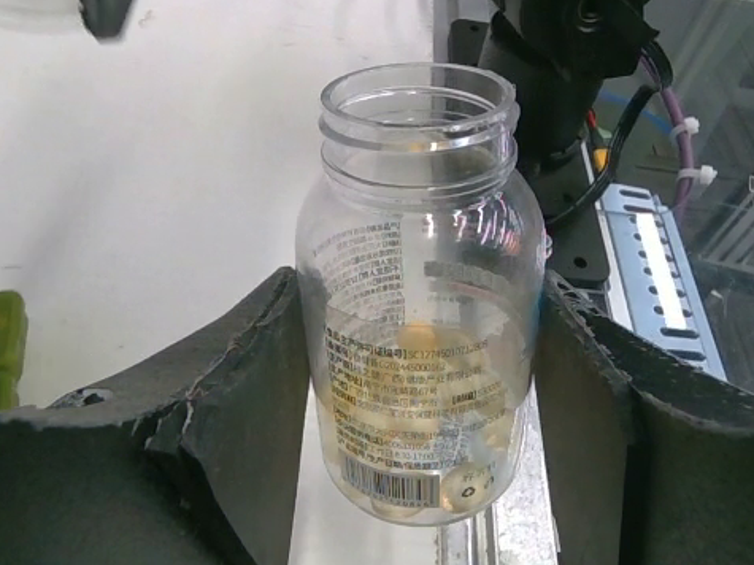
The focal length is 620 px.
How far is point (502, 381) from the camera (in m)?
0.12
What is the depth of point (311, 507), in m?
0.20
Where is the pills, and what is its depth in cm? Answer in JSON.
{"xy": [392, 426], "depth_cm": 12.2}
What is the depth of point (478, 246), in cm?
10.9
